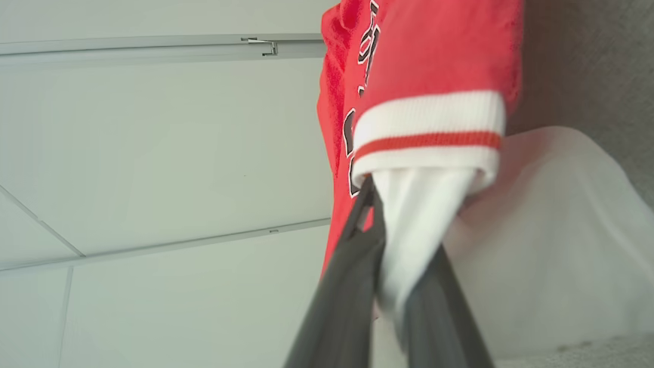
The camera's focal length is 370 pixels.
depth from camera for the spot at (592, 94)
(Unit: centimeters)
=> 11.2
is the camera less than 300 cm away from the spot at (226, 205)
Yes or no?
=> yes
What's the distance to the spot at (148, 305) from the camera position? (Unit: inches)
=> 52.9
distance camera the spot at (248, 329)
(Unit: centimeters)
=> 133.9
